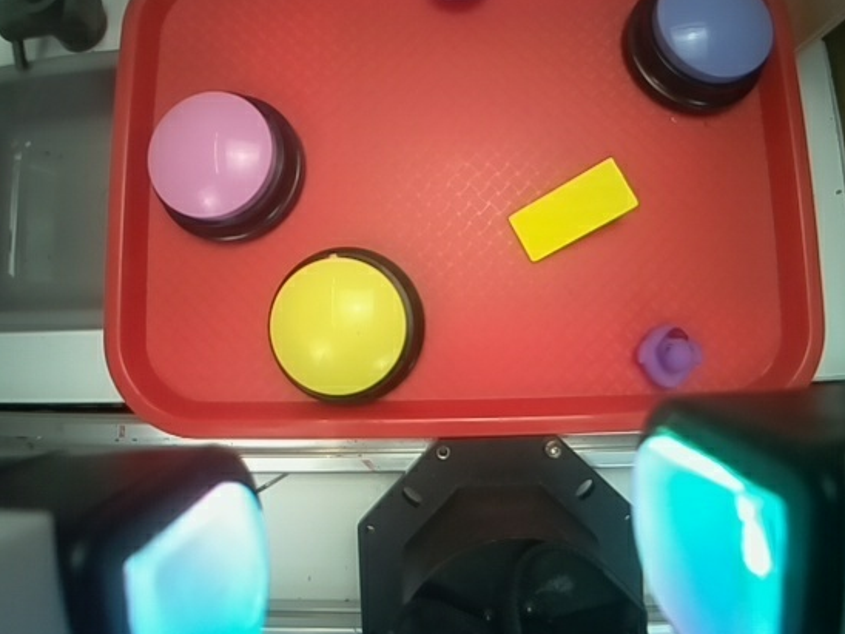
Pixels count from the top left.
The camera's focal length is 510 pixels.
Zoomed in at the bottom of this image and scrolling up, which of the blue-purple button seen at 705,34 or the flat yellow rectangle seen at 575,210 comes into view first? the flat yellow rectangle
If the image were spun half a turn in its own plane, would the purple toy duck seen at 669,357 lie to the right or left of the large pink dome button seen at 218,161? left
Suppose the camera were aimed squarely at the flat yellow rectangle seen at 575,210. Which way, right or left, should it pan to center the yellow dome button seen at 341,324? left
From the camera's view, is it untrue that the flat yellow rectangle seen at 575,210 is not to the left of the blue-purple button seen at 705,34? yes
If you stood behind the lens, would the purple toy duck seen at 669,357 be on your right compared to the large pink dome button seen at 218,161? yes
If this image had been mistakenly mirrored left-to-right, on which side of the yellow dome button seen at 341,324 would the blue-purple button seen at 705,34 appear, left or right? left
